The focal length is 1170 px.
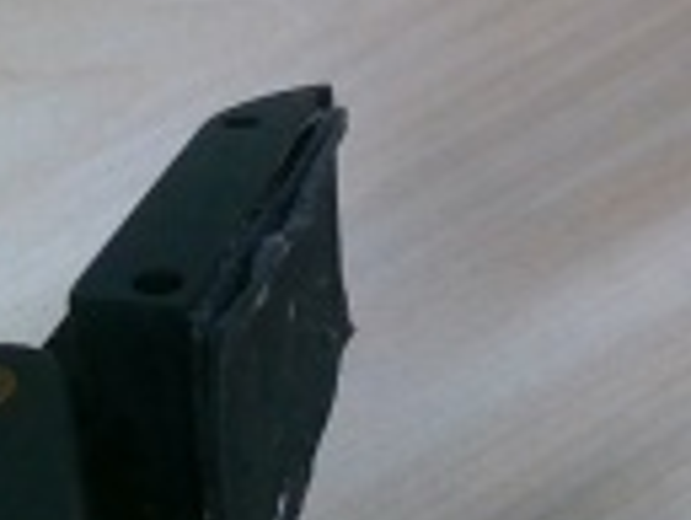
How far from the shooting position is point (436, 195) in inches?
6.57

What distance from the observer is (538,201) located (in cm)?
16.6

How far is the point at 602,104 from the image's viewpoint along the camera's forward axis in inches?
6.81

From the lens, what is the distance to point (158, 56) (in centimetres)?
17.7

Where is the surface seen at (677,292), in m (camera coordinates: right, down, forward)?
(0.047, 0.005, 0.160)

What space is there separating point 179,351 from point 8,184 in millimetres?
104

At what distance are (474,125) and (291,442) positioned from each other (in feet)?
0.302

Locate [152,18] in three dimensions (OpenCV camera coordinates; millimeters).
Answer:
(-28, -37, 180)

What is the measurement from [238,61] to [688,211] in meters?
0.070

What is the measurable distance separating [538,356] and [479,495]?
0.79 inches

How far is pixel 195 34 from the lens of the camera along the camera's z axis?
0.179 metres

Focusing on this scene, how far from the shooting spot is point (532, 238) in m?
0.164

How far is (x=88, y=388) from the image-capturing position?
0.248 feet

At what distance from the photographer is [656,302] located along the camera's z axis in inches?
6.28

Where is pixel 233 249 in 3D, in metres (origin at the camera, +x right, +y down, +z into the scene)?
(-0.007, -0.001, 0.078)

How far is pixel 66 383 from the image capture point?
0.074 m
